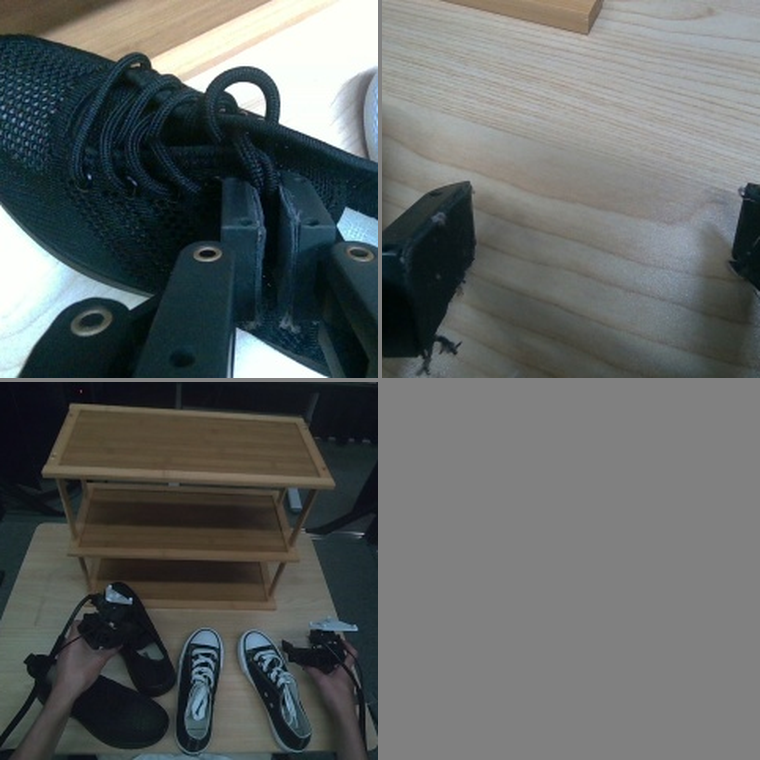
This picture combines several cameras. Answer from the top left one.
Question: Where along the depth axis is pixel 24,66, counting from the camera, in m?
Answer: 0.162 m

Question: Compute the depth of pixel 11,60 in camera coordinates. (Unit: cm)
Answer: 16.4 cm

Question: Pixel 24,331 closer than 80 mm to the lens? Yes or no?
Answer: no

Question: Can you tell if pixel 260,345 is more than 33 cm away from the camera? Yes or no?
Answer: no

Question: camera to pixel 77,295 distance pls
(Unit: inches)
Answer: 7.5 in

